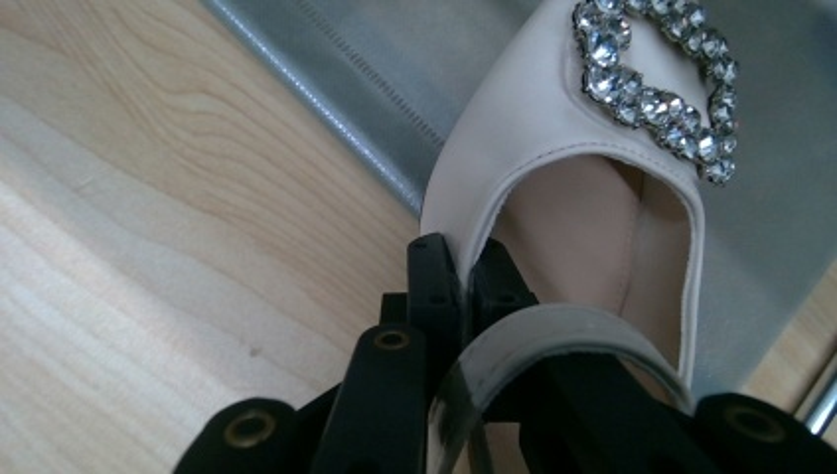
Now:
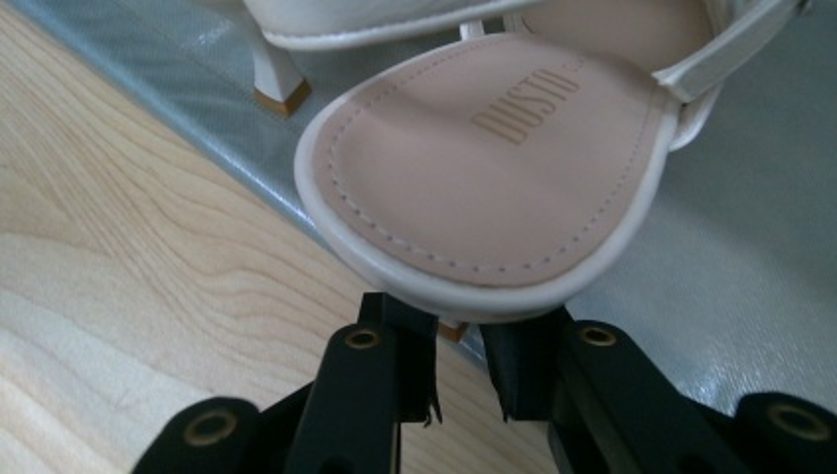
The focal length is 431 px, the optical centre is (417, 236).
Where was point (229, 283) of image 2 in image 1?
[190, 103]
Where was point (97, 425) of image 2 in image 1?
[60, 206]
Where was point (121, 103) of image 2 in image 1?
out of view
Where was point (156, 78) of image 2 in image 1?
out of view
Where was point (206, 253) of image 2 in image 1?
[168, 71]
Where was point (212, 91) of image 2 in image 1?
out of view
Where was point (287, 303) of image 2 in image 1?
[243, 129]
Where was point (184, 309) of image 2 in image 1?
[145, 118]
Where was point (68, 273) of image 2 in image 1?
[22, 64]
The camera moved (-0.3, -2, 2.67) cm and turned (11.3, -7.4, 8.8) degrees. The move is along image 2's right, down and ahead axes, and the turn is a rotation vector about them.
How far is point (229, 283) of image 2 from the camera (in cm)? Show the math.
In image 1: (190, 103)
Lens distortion: small
Without the rotation = (190, 103) rotated by (-11.3, 7.4, -8.8) degrees = (253, 225)
Disparity in y = 225 - 283 = -58 px
Pixels from centre = 225 - 236 = -11 px
Depth = (focal length * move down - pixels from centre * move ahead) / disparity = (431 * (-2) - (-11) * 2.67) / (-58) = (-862 - (-29.37)) / (-58) = -832.63 / (-58) = 14.4 cm
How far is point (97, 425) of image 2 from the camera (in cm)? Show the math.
In image 1: (60, 206)
Lens distortion: small
Without the rotation = (60, 206) rotated by (-11.3, 7.4, -8.8) degrees = (146, 337)
Disparity in y = 337 - 425 = -88 px
Pixels from centre = 337 - 236 = 101 px
Depth = (focal length * move down - pixels from centre * move ahead) / disparity = (431 * (-2) - 101 * 2.67) / (-88) = (-862 - 269.67) / (-88) = -1131.67 / (-88) = 12.9 cm
